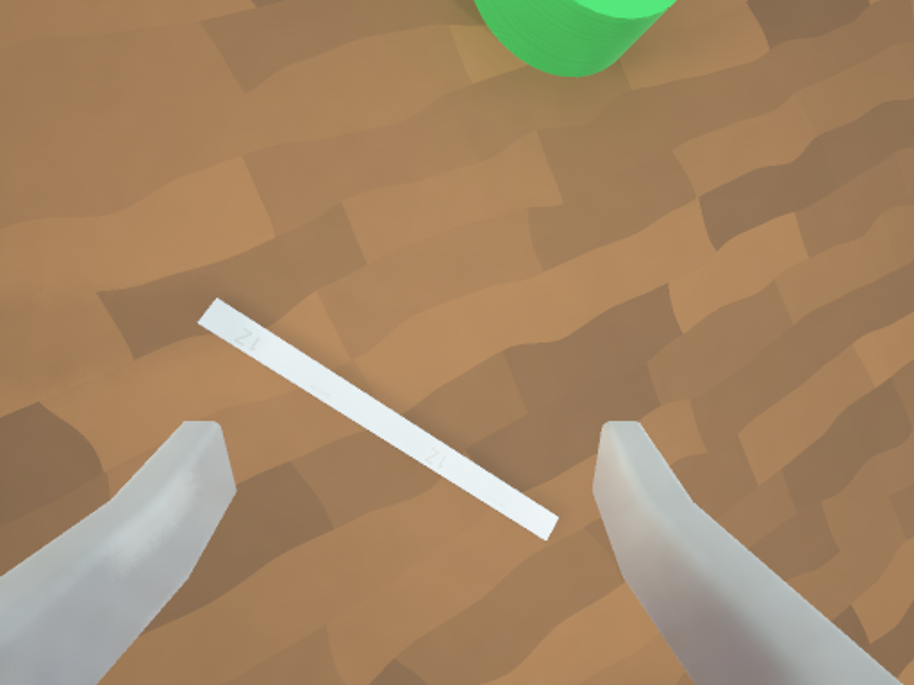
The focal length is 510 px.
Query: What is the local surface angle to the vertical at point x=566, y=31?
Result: 0°
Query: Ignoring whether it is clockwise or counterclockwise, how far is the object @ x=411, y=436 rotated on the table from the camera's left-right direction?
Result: 33°
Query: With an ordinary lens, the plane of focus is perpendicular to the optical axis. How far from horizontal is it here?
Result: 18°
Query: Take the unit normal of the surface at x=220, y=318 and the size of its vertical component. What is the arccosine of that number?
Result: 0°
